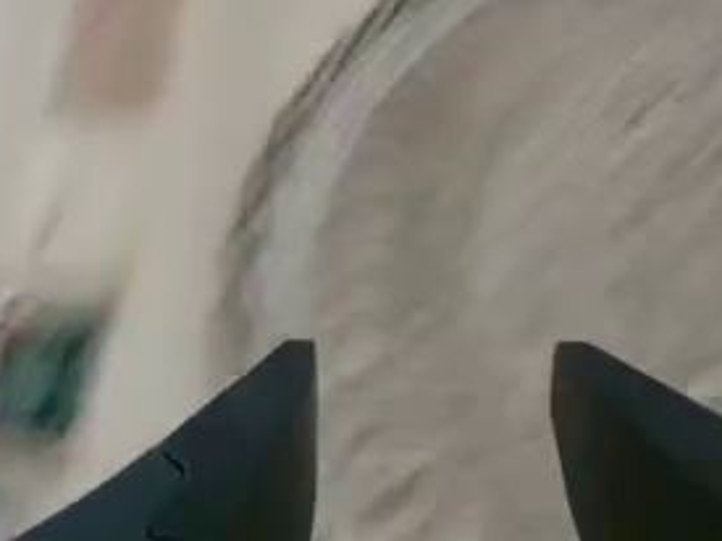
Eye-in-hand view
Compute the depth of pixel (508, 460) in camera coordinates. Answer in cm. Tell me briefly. 25cm from the camera.
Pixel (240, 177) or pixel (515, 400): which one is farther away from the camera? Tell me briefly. Pixel (240, 177) is deeper.
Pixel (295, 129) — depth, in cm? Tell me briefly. That's 31cm.
